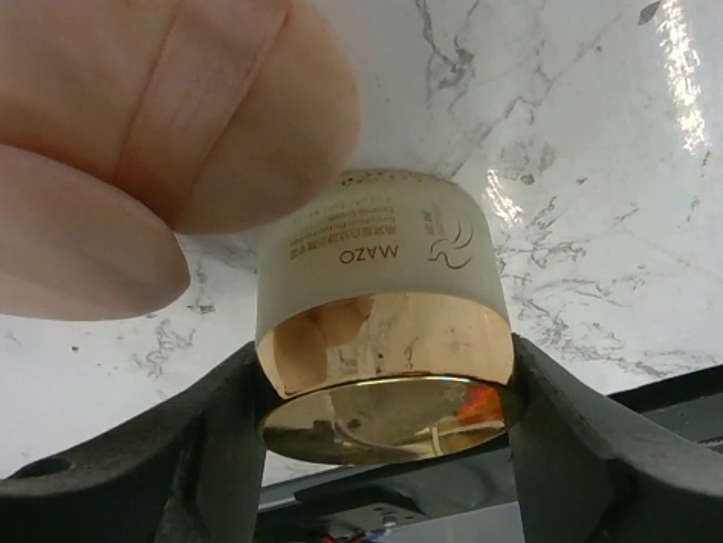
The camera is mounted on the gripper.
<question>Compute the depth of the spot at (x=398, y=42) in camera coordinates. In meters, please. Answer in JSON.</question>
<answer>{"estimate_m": 0.101}</answer>
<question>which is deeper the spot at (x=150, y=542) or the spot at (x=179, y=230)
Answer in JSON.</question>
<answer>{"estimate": "spot at (x=179, y=230)"}</answer>
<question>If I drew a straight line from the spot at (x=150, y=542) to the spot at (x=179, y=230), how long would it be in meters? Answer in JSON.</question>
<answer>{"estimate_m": 0.070}</answer>
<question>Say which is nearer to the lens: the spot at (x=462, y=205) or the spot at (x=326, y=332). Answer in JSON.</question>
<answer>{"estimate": "spot at (x=326, y=332)"}</answer>
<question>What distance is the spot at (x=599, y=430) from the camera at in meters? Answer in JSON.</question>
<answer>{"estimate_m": 0.085}</answer>
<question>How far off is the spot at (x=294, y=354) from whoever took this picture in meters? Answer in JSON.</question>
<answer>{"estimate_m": 0.106}</answer>
